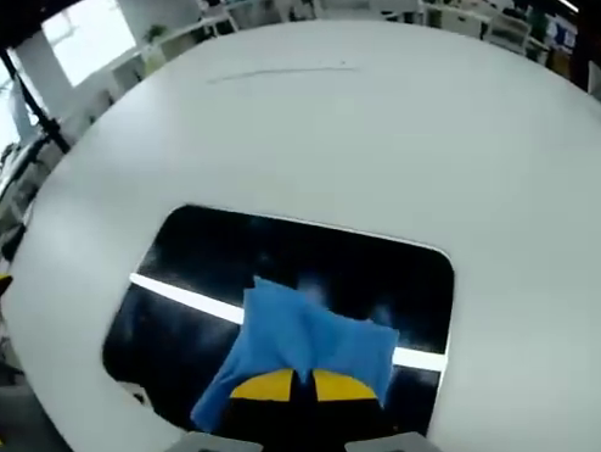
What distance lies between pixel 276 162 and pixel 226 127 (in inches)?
4.34

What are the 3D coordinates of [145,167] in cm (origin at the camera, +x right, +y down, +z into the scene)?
(-19.4, -8.0, 27.8)

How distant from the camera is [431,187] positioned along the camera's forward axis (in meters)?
0.187

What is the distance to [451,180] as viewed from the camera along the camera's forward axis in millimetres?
188

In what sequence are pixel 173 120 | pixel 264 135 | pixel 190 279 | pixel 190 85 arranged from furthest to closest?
1. pixel 190 85
2. pixel 173 120
3. pixel 264 135
4. pixel 190 279

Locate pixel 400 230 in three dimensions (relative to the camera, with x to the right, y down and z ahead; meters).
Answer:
(0.069, 0.002, 0.168)

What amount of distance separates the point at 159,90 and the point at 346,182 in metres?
0.562

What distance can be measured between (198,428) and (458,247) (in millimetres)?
199

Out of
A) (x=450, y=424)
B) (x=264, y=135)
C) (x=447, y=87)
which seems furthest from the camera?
(x=447, y=87)

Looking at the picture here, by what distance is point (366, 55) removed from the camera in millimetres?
395

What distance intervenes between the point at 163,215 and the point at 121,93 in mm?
4707

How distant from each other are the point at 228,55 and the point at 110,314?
0.655 meters

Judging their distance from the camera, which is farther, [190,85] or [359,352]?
[190,85]

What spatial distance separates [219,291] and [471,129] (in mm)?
299

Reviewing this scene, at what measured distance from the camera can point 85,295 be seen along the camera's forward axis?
0.180 m

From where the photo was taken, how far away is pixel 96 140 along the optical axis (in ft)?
1.394

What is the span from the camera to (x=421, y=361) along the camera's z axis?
112 millimetres

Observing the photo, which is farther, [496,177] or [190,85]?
[190,85]

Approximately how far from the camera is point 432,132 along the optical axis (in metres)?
0.230

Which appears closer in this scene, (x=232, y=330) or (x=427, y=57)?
(x=232, y=330)

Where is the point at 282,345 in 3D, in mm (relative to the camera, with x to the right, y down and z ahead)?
(-8, 55, 111)

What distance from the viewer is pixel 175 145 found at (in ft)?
0.953

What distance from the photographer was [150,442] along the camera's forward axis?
0.101m
